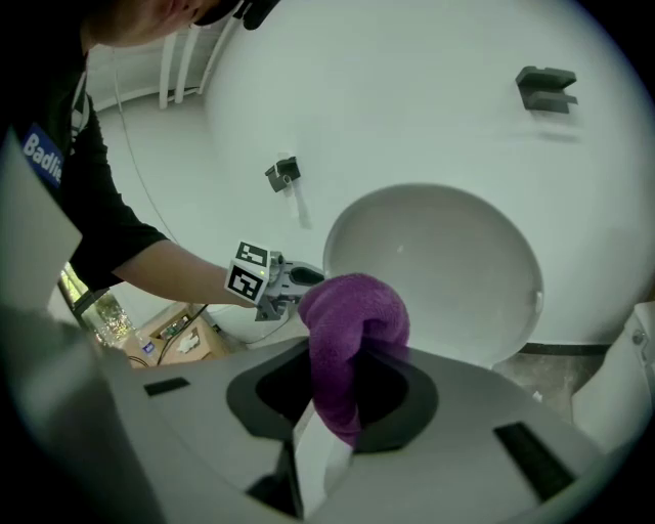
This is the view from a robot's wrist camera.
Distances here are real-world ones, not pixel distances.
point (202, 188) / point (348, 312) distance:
1.918m
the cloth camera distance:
0.081m
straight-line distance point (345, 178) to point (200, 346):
1.062m
